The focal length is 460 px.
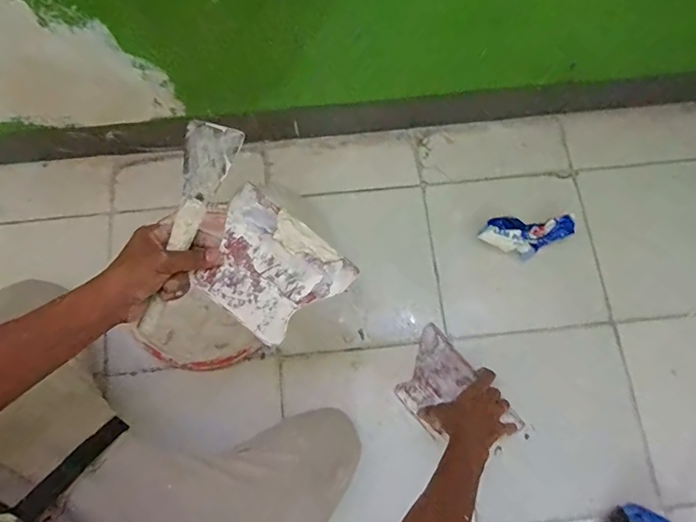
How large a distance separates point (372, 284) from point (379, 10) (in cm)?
44.4

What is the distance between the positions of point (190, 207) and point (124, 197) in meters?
0.468

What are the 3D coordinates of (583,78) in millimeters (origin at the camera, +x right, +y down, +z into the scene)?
(430, -333, 848)

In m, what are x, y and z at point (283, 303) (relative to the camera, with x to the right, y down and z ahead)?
(-0.074, 0.048, 0.529)

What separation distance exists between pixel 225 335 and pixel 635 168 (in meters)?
0.864

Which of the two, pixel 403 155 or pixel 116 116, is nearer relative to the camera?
pixel 116 116

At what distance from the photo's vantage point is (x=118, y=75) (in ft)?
2.352

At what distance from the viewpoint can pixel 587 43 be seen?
0.773 metres

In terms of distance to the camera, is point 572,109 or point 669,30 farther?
point 572,109

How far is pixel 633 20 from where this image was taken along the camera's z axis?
734 millimetres

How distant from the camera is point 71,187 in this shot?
2.942 ft

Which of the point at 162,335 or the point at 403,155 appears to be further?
the point at 403,155

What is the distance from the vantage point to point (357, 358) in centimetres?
80.9

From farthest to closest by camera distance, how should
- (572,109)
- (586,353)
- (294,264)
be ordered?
(572,109) > (586,353) > (294,264)

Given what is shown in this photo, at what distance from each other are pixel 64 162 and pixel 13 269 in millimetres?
222

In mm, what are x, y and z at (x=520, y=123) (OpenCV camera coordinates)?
(350, -280, 944)

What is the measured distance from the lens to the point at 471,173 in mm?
899

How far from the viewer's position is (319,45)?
0.749 meters

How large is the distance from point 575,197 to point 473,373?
1.318 ft

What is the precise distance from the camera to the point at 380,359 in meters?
0.806

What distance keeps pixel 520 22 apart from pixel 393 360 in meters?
0.585

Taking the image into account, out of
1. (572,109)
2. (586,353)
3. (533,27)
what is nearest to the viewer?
(533,27)

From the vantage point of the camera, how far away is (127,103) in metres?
0.765
